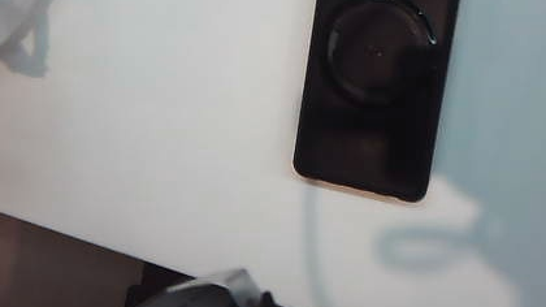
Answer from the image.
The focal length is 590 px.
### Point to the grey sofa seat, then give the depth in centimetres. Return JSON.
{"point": null, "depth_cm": null}

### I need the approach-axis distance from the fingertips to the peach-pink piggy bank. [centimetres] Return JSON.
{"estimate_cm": null}

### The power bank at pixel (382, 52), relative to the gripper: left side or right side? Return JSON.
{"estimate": "right"}

